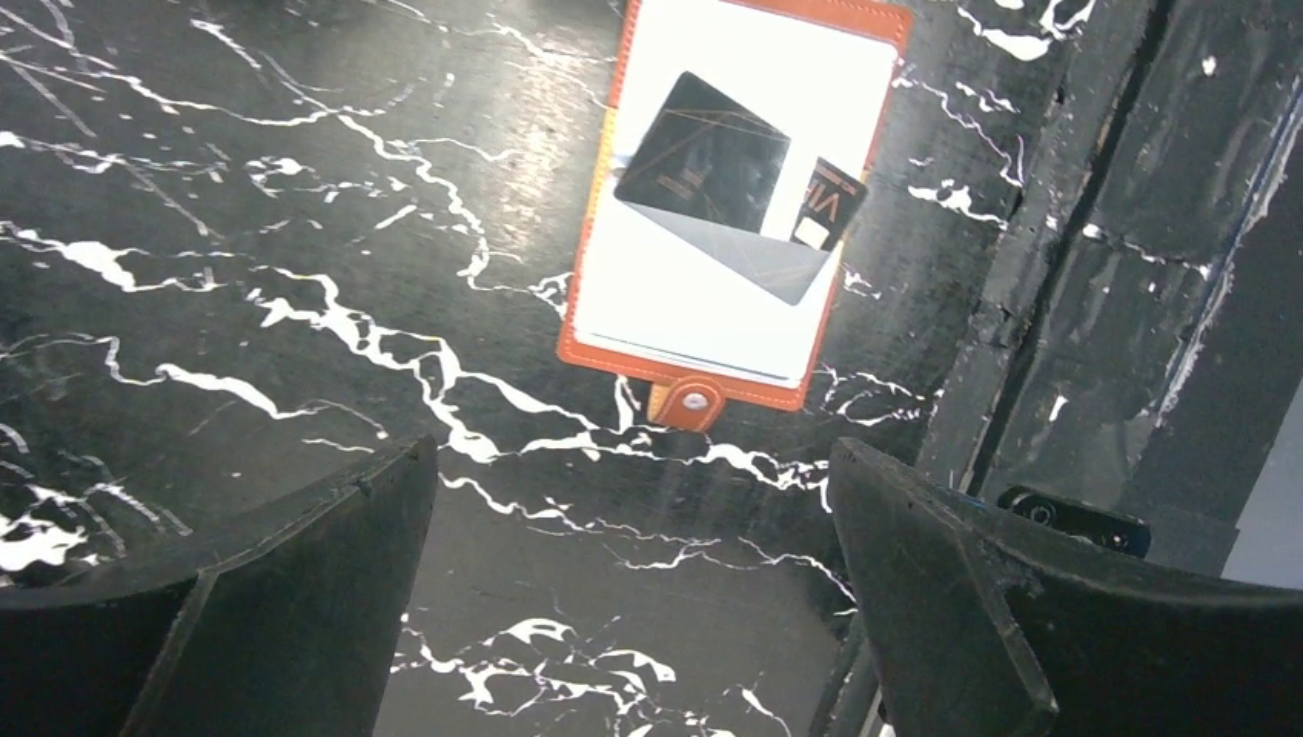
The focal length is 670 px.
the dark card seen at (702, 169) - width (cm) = 5.2
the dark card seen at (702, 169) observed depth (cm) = 25.1
